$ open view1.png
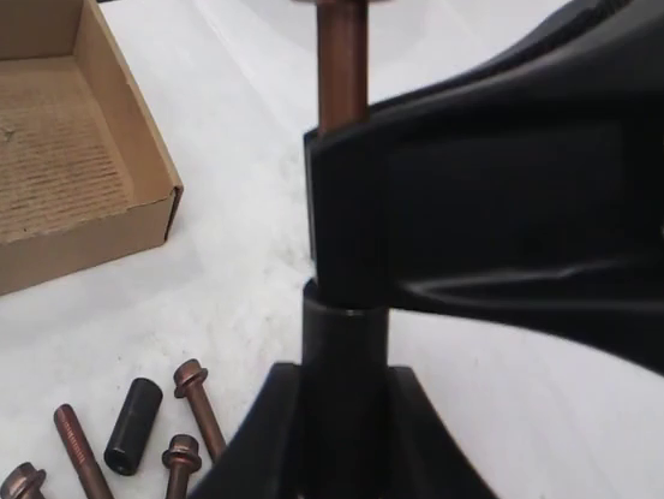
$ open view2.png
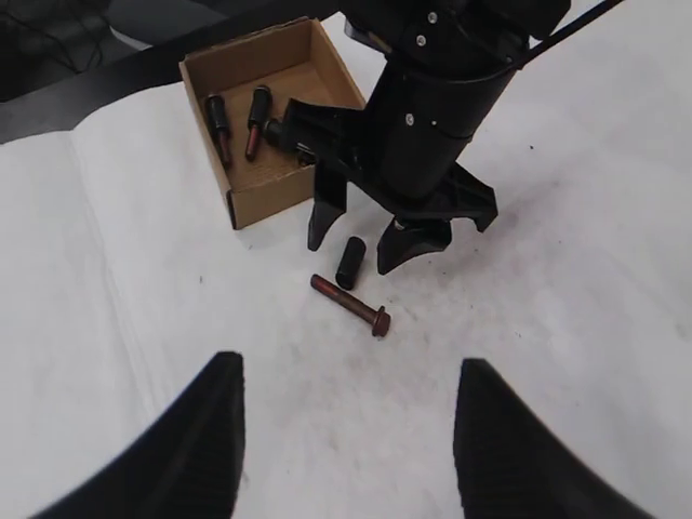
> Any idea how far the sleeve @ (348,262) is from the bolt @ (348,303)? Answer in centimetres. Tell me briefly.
Around 3.2 centimeters, point to point.
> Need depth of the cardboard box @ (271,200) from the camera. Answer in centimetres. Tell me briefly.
Roughly 41.7 centimeters from the viewpoint.
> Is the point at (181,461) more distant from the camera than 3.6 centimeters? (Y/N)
Y
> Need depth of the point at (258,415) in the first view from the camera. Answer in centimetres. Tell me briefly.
The camera is 9.7 centimeters from the point at (258,415) in the first view.
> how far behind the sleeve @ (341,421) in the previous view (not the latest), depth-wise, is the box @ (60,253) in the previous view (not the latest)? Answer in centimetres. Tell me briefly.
17.1 centimeters farther.
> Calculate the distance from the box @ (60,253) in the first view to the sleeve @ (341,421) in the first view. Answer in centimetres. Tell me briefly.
Close to 21.5 centimeters.
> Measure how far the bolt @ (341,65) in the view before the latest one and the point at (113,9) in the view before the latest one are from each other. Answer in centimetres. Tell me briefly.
I get 40.7 centimeters.
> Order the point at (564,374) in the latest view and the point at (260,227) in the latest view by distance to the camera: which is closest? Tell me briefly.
The point at (564,374) in the latest view, it seems.
